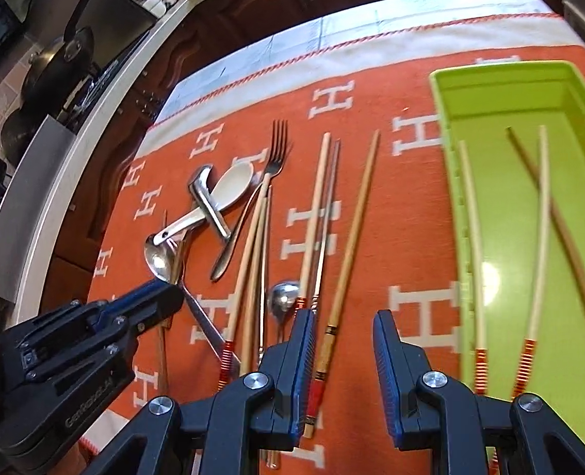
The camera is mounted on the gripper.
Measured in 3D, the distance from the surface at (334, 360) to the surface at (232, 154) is 0.243 m.
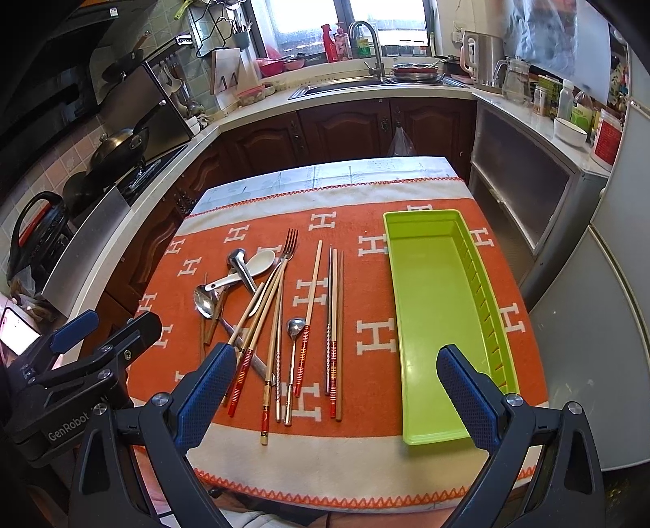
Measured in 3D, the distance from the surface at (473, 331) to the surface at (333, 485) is 0.235 m.
